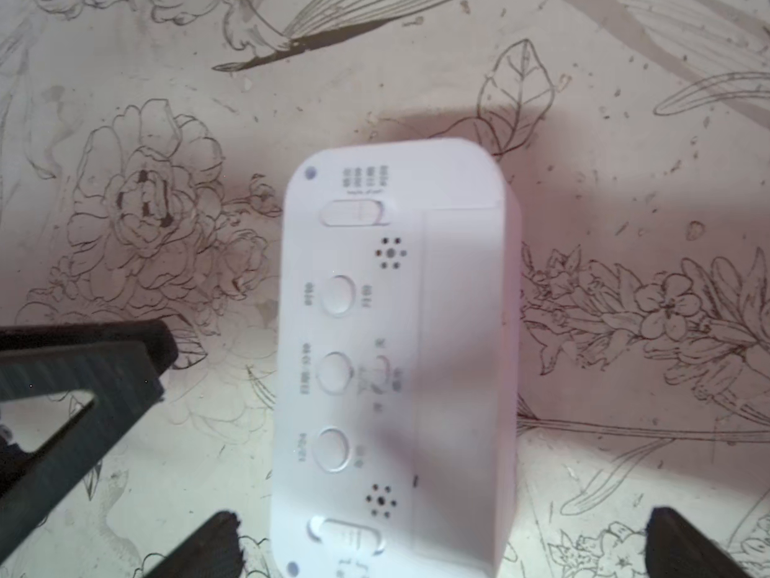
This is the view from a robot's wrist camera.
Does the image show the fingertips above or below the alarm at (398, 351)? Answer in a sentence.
The fingertips appear below the alarm at (398, 351) in the image.

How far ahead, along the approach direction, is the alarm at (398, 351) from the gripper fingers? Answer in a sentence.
In the gripper's forward direction, the gap from the tips to the alarm at (398, 351) measures 46 mm.

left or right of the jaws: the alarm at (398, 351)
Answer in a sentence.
The alarm at (398, 351) lies to the gripper's left.

